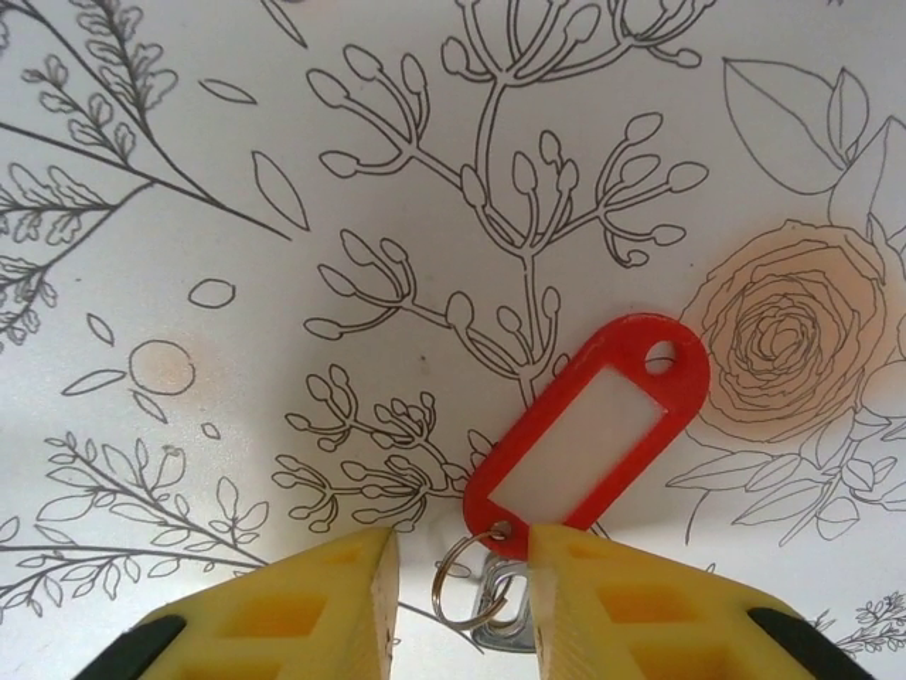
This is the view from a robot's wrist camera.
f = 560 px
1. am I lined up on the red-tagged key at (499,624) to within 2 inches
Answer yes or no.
Yes
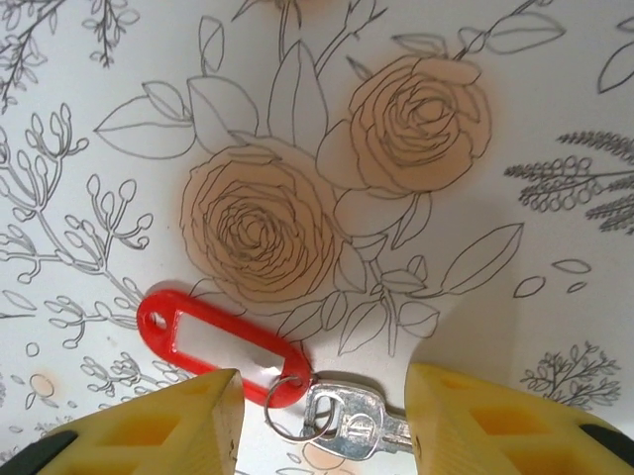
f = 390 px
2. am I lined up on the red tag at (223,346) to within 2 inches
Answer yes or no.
Yes
